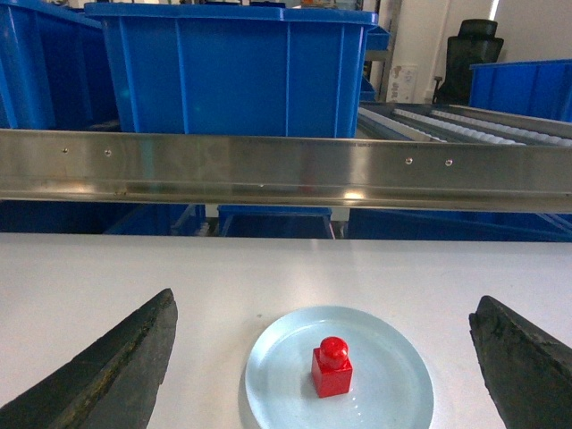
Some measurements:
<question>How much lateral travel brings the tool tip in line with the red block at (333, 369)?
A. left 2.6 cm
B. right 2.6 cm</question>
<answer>B</answer>
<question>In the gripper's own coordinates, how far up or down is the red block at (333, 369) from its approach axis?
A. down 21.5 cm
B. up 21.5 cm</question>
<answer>A</answer>
